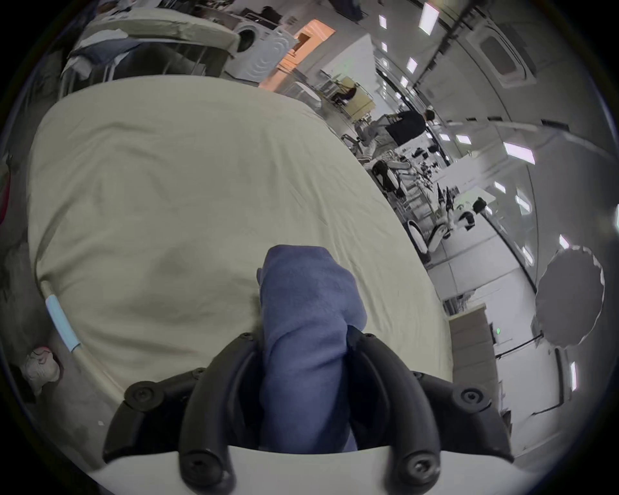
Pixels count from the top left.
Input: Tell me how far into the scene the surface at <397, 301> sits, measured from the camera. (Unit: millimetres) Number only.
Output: 482
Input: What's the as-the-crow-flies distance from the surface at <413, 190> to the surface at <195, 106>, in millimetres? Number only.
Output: 5549
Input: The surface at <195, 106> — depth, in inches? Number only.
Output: 10.1
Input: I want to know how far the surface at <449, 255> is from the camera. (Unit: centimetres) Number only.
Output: 308.3
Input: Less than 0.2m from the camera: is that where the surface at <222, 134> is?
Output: No.
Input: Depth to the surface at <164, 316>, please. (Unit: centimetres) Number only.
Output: 12.4
